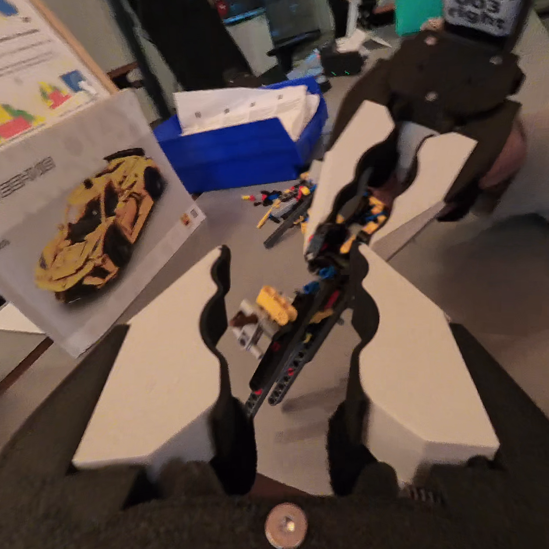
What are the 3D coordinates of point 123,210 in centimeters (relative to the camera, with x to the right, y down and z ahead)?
(-17.8, -7.7, 43.3)

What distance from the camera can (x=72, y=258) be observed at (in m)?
0.374

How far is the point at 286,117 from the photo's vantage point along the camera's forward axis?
59.6 cm

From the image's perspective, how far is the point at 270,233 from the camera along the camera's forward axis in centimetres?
45.7

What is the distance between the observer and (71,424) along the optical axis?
0.227 feet

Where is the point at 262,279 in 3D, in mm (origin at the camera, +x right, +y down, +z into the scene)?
(-12, 5, 387)

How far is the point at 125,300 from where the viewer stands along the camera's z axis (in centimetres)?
42.4

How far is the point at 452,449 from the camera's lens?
2.41 inches

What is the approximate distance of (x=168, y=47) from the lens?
1.262 m

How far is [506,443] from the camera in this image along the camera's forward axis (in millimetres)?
62

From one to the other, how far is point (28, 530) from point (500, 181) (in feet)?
1.049

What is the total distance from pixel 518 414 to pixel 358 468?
172 millimetres

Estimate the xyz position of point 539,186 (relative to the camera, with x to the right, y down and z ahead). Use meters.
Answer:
(0.211, -0.071, 0.270)

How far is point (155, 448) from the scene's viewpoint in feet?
0.209
